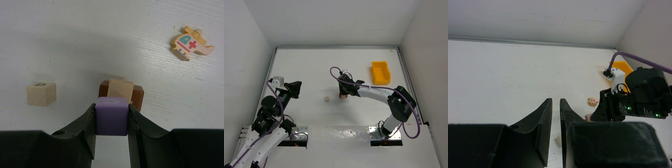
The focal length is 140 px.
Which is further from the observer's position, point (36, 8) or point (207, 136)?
point (36, 8)

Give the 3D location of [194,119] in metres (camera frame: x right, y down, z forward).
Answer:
(0.123, 0.052, 0.208)

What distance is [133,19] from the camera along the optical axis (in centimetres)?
19.0

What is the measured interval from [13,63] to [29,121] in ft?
0.337

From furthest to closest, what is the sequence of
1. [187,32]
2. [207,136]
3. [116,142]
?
[116,142]
[187,32]
[207,136]

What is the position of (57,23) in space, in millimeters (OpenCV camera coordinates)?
(-83, -91, 202)

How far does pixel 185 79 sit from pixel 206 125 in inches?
3.18

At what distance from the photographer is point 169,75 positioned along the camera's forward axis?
19.9 centimetres

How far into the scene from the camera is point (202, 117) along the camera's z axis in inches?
8.13

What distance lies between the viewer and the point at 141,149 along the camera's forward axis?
7.0 cm

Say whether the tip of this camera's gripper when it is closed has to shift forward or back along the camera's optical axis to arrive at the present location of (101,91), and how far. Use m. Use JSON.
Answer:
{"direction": "forward", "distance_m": 0.035}

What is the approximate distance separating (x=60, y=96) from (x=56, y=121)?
46mm

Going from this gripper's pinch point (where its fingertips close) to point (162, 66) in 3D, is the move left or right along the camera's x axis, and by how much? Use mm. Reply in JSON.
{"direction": "right", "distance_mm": 73}

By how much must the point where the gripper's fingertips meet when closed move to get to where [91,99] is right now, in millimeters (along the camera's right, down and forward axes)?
(-33, 0, 72)

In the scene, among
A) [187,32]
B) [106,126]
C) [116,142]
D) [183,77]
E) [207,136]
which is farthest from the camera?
[116,142]

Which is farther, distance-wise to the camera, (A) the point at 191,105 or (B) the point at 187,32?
(A) the point at 191,105

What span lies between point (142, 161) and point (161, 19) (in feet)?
0.591

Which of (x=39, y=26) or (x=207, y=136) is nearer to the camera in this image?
(x=207, y=136)

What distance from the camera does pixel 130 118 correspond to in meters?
0.112

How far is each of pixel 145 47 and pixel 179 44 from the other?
0.044 meters

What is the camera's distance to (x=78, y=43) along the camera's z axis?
204mm

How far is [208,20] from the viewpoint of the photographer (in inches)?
7.07

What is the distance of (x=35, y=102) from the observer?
0.199 m

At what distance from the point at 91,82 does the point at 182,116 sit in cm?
15.0

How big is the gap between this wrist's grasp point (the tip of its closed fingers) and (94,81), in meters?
0.076

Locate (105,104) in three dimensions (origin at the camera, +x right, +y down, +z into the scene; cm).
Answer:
(-0.7, 1.8, 12.4)

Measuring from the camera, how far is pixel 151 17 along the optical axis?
0.186m
